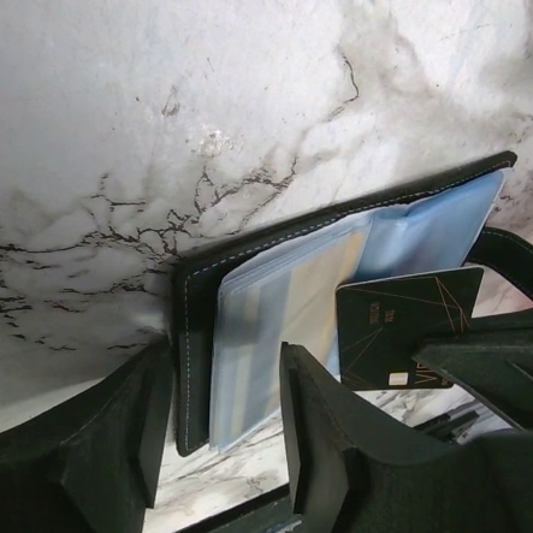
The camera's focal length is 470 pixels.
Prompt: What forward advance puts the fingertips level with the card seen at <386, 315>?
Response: 1.3 in

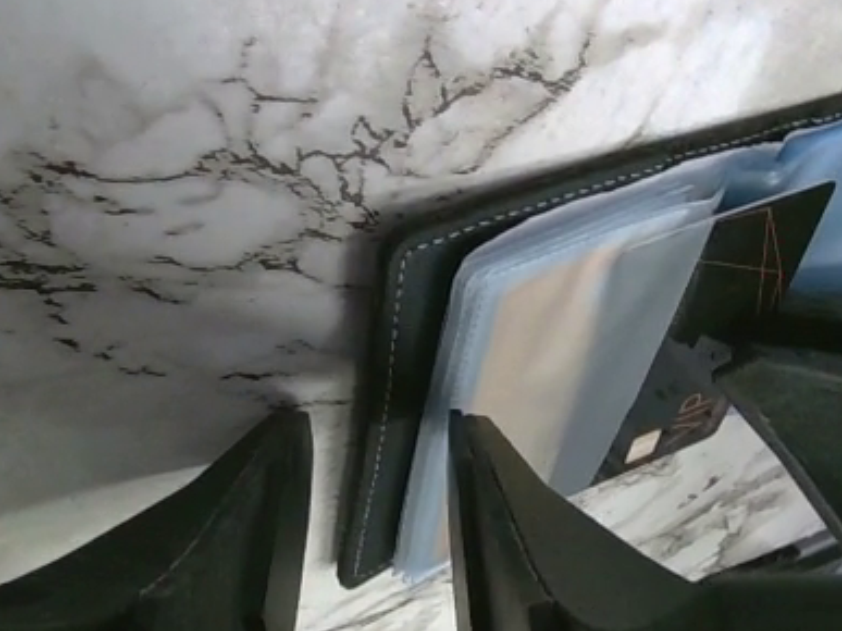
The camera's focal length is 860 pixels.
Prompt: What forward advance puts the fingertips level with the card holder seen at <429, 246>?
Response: 0.4 in

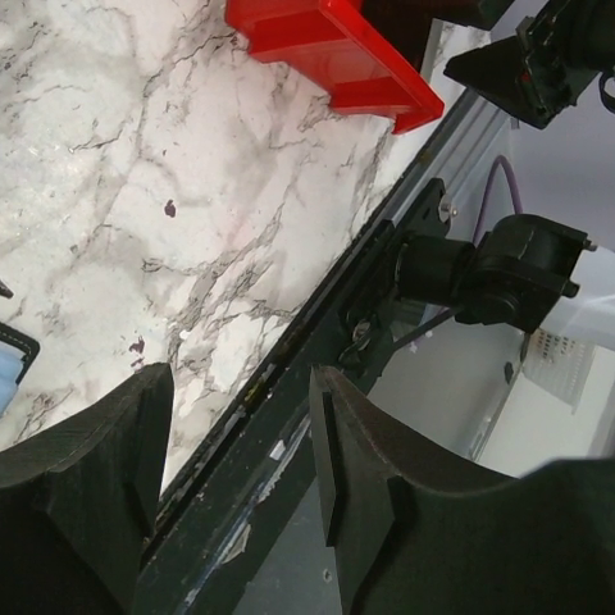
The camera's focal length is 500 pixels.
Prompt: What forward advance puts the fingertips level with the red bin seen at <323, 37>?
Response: 7.3 in

